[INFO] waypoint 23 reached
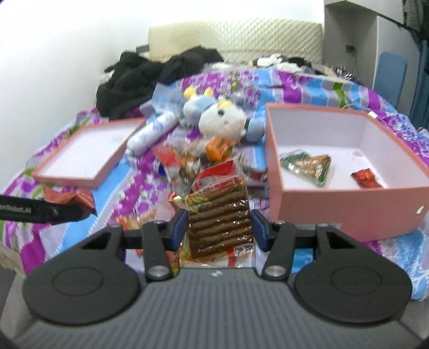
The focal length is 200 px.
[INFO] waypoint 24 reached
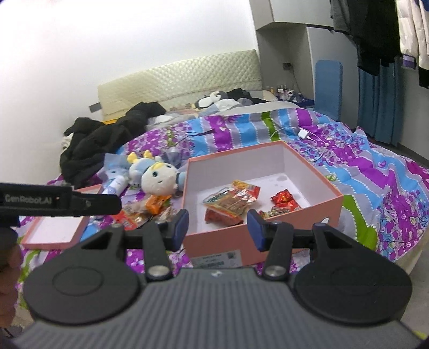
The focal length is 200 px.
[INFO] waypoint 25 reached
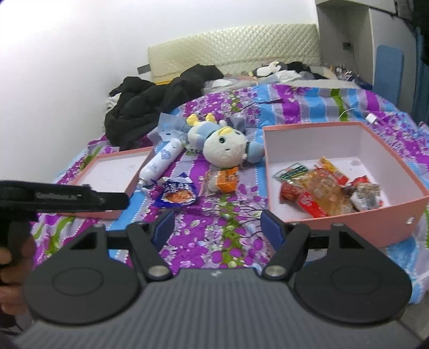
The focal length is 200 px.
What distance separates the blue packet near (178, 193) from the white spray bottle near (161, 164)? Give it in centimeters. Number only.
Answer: 15.0
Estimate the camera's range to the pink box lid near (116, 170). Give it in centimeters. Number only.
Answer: 70.9
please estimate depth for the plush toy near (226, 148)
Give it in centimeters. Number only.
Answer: 54.3
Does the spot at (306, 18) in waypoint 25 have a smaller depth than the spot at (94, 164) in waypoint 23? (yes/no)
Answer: no
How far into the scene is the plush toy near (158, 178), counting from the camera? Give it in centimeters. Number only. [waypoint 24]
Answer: 60.4
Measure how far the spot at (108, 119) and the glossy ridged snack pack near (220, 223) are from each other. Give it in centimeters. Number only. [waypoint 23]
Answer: 83.7
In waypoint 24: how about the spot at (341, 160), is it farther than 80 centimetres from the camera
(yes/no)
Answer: no
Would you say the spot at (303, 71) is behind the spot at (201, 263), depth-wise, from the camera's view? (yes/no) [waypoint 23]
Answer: yes
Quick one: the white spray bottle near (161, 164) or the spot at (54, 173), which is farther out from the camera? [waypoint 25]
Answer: spot at (54, 173)
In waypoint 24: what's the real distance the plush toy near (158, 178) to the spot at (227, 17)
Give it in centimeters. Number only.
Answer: 211.1
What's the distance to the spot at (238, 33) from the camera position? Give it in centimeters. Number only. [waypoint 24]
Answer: 188.5
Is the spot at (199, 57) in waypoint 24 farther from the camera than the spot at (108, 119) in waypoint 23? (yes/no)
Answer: yes
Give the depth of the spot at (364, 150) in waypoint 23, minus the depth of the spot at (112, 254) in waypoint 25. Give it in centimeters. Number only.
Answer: 10.0
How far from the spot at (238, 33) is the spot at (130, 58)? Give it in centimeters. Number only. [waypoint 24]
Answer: 125.5
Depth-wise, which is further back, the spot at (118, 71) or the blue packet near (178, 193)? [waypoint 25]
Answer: spot at (118, 71)
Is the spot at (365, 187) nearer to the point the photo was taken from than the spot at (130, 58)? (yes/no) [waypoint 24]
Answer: yes
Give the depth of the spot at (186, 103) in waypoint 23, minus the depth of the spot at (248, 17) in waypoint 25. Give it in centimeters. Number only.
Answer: -102.0
